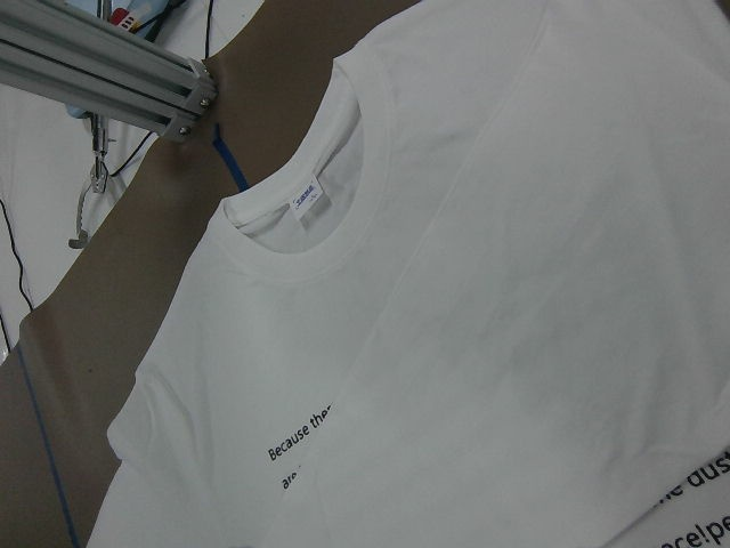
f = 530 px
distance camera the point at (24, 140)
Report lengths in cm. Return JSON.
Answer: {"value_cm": 88.6}
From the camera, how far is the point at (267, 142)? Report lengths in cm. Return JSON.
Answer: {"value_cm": 42.6}
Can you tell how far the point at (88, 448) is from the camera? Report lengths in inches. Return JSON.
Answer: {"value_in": 21.3}
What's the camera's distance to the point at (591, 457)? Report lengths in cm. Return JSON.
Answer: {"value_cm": 27.7}
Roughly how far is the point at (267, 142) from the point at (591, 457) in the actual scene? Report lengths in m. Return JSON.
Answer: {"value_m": 0.320}
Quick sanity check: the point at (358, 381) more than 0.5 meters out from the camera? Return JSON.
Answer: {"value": false}
